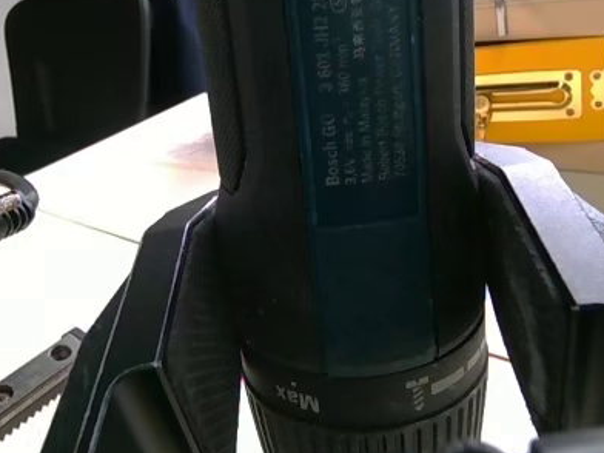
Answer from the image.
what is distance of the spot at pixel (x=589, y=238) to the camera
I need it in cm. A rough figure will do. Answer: Roughly 7 centimetres from the viewpoint.
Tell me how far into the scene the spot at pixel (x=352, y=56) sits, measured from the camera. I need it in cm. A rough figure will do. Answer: The depth is 7 centimetres.
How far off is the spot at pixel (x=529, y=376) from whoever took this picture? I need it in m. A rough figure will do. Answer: Somewhere near 0.07 metres.
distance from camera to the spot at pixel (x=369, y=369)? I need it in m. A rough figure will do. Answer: 0.08 metres, roughly.
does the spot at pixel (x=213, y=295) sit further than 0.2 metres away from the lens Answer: nope
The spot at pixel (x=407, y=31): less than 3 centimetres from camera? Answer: nope
